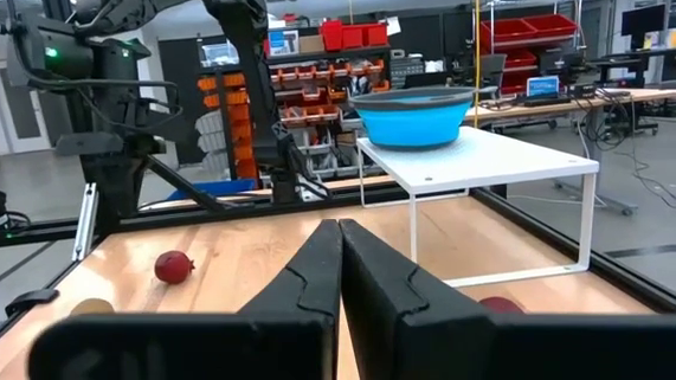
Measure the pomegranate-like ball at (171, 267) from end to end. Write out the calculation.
Real size ≈ 4.8 cm
Opposite edges: (159, 280), (185, 254)
Size in pixels = √((185 - 159)² + (280 - 254)²) = 37 px
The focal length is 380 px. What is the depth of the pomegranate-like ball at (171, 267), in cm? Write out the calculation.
Depth = focal length × real size / size in pixels = 380 × 4.8 / 37 = 49.3 cm
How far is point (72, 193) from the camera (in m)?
3.66
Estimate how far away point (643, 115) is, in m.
2.64
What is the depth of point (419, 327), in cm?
5.2
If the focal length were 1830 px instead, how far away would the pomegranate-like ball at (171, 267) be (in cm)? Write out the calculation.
Depth = focal length × real size / size in pixels = 1830 × 4.8 / 37 = 237.4 cm
